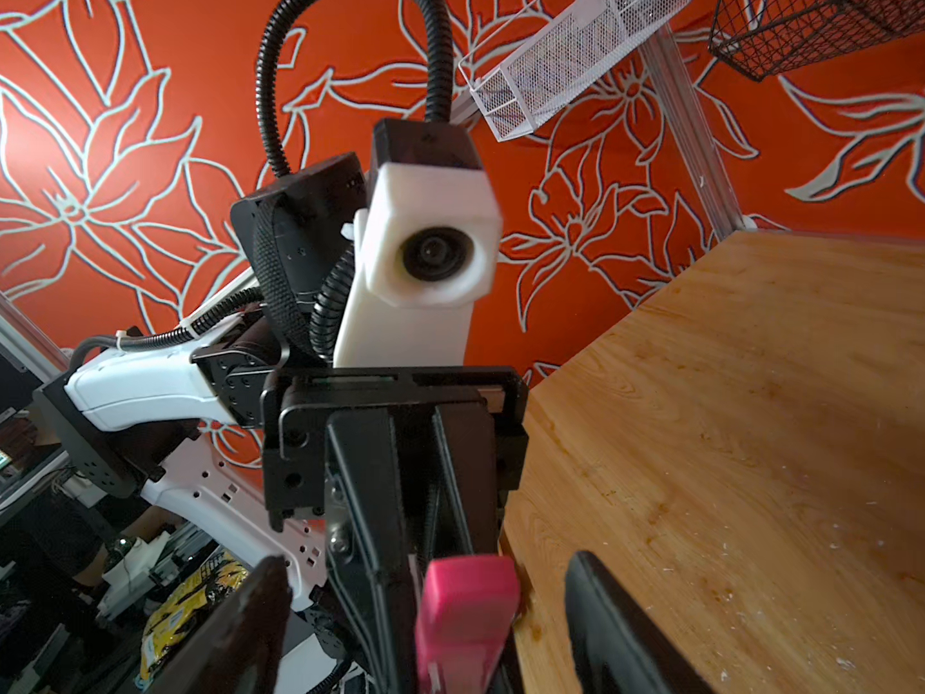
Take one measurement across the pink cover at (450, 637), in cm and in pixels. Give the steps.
Actual size: about 2.0 cm
Endpoints: (416, 630), (502, 648)
Size in the image = sqrt((502 - 416)^2 + (648 - 630)^2) = 88 px
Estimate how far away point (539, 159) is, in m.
0.719
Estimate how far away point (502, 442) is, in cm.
17.9
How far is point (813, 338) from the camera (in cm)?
49.8
